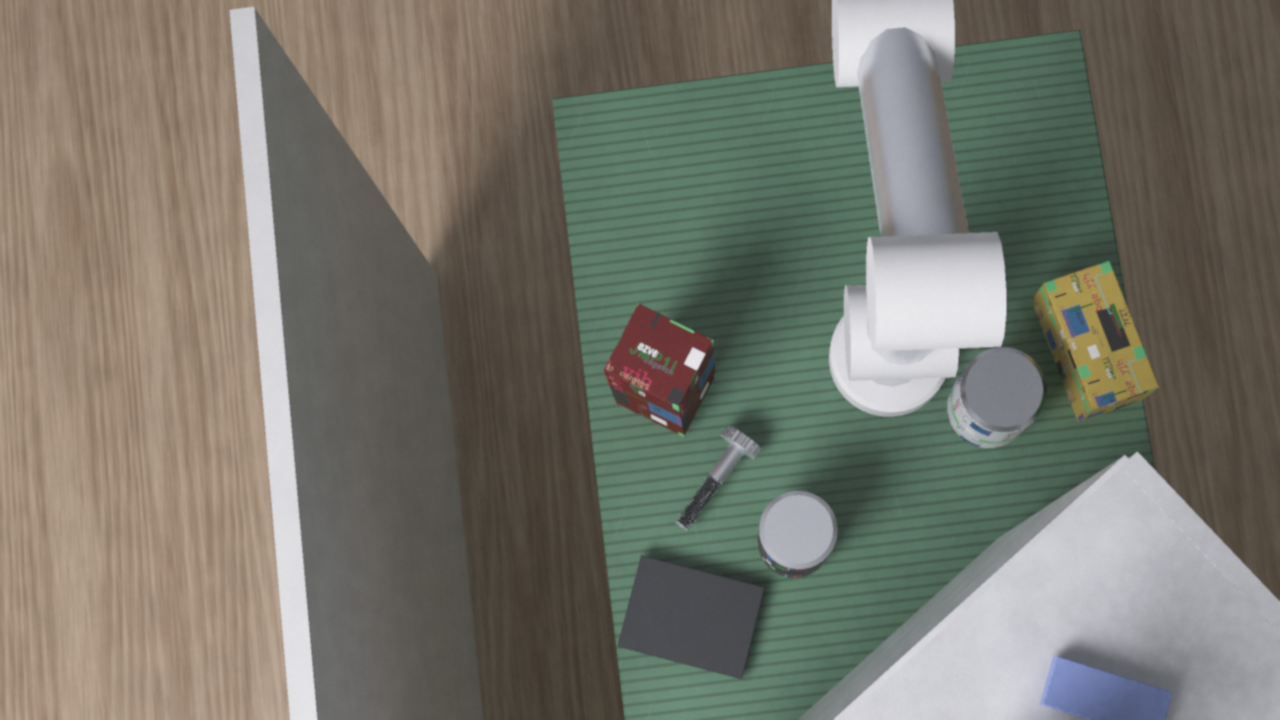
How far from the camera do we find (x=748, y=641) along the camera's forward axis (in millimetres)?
1716

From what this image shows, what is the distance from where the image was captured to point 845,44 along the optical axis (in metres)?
1.495

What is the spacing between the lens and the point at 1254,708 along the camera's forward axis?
3.755ft

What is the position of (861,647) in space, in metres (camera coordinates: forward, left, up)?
(1.730, -0.198, -0.257)

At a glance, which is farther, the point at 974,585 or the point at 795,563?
the point at 795,563

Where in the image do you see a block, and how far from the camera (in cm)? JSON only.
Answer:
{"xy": [1101, 694], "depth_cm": 113.5}

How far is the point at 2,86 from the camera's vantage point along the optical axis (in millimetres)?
2587

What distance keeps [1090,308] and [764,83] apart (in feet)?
1.232

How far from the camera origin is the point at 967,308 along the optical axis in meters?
1.333

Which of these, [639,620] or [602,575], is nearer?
[639,620]

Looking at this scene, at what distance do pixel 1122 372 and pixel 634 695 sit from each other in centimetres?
51.7

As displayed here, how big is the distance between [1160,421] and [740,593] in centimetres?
91.6

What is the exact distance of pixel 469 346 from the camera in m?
2.493

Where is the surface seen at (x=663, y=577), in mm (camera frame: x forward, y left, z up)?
(1730, -21, -195)

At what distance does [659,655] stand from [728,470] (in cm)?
17.6

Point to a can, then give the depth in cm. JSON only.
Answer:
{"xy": [996, 397], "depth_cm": 165.4}

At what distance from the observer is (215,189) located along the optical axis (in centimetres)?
254.7

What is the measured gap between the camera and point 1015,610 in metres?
1.161
